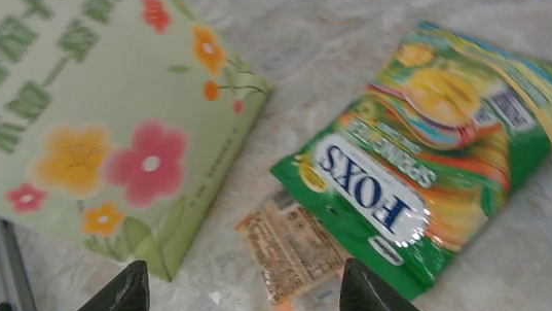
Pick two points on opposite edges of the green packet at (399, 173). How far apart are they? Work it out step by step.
Actual span ≈ 15.8 cm
Edges: (339, 241), (510, 51)
Apparent span = √((510 - 339)² + (241 - 51)²) = 256 px
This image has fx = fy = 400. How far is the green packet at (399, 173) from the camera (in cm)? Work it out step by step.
Distance = focal length × actual span / apparent span = 400 × 15.8 / 256 = 24.7 cm
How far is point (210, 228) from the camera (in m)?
0.35
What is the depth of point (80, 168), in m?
0.26
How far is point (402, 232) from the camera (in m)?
0.23
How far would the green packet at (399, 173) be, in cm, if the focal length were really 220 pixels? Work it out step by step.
Distance = focal length × actual span / apparent span = 220 × 15.8 / 256 = 13.6 cm
